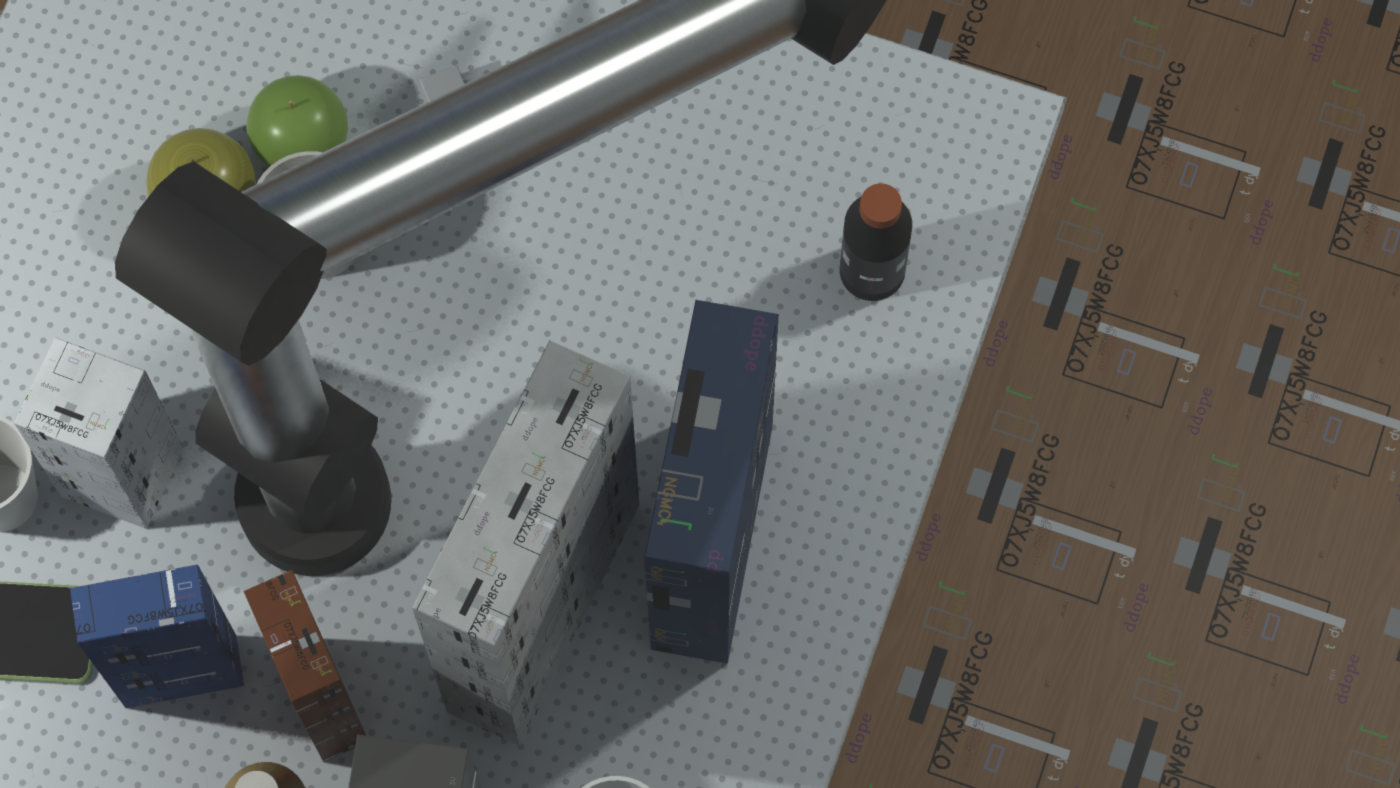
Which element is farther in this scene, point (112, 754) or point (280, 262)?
point (112, 754)

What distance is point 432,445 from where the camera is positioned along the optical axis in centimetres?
251.6

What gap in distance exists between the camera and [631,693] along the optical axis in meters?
2.456

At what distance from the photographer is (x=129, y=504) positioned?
8.000 feet

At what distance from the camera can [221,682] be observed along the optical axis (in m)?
2.437

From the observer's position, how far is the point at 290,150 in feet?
8.295

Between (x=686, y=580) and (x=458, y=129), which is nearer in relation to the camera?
(x=458, y=129)

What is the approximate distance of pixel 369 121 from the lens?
8.527 ft

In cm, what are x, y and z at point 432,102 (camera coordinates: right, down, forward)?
(-16.7, -18.2, 209.8)

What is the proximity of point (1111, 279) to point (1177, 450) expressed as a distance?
0.188 m

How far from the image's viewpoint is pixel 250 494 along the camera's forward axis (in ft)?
8.098

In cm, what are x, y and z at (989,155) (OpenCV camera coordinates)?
(22.2, -18.3, 258.8)

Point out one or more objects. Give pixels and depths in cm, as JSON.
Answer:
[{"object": "bottle", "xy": [875, 243], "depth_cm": 245.0}]

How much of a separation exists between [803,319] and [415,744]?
48.8 cm

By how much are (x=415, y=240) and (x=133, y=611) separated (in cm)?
42.8

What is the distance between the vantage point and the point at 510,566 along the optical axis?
7.137ft

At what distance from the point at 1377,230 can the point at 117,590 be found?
155.7 cm
